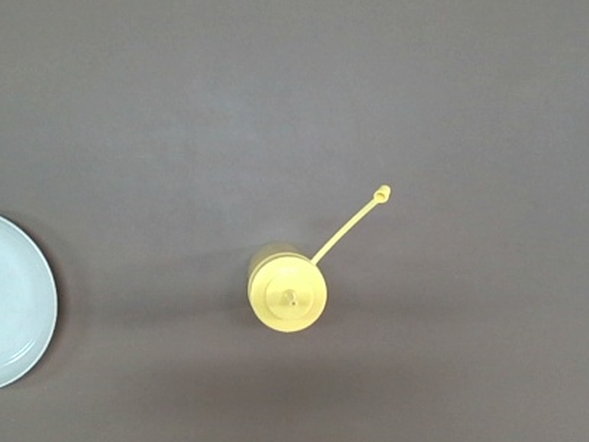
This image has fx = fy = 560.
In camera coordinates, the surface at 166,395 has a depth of 597 mm.
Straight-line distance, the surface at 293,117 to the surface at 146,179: 169 mm.
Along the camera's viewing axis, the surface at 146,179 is 589 mm out.
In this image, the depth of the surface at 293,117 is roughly 600 mm.
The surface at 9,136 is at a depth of 577 mm.
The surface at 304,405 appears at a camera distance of 610 mm.
